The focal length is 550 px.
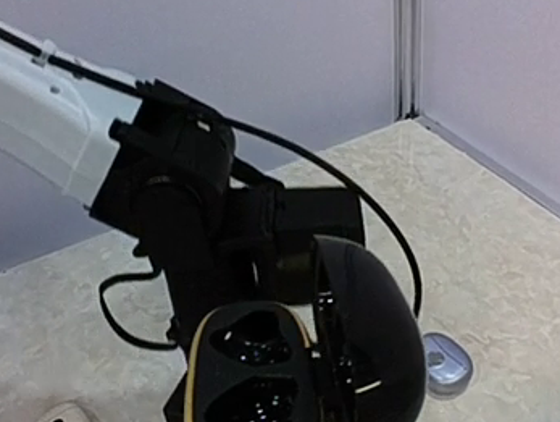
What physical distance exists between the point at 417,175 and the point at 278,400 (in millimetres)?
664

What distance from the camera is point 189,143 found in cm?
28.0

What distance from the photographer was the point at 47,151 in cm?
25.7

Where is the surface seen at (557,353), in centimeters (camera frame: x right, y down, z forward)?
(26.7, 13.7, 47.3)

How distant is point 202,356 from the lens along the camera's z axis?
9.5 centimetres

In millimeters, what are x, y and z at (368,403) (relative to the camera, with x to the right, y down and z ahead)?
(15, 32, 87)

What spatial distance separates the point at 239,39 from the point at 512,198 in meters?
0.41

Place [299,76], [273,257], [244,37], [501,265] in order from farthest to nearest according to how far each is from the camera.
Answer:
[299,76], [244,37], [501,265], [273,257]

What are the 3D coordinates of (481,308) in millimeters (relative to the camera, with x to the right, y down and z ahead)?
(205, 99, 531)

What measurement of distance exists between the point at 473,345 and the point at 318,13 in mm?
484

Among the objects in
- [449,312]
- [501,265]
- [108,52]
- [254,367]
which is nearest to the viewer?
[254,367]

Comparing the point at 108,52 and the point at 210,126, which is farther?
the point at 108,52

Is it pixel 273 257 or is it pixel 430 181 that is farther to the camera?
pixel 430 181

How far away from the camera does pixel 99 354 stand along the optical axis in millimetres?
528

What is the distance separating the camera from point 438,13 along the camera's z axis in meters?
0.74

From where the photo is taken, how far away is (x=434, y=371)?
452 mm

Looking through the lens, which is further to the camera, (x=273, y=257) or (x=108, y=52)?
(x=108, y=52)

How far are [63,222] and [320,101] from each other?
41.2 cm

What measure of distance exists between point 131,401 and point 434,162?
19.61 inches

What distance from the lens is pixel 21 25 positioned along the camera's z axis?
0.55 meters

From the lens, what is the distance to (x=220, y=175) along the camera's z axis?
28.7 cm

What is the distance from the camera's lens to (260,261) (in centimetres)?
30.5

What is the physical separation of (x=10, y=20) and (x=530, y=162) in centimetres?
67.3
